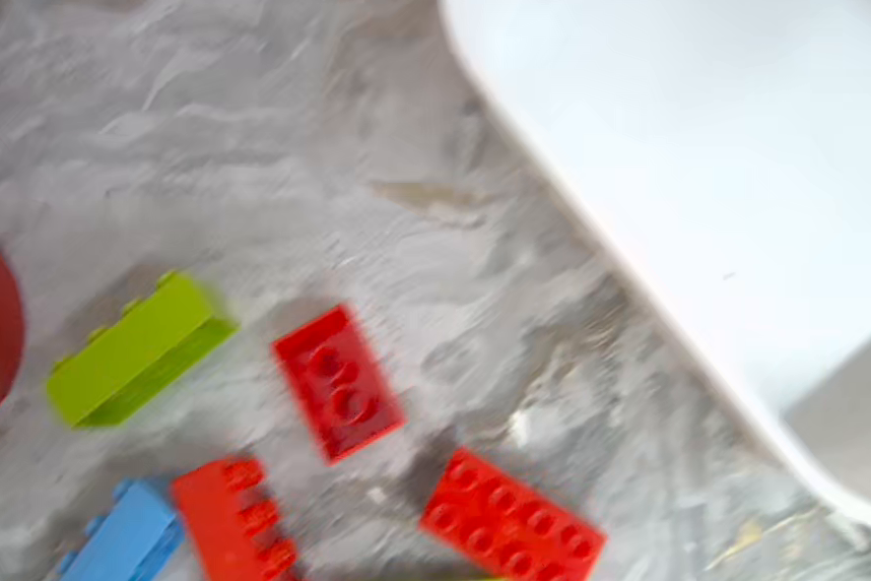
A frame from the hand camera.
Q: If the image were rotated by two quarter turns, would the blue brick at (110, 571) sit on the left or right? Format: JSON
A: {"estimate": "right"}
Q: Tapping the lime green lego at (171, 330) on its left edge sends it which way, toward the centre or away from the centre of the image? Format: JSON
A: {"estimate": "toward the centre"}
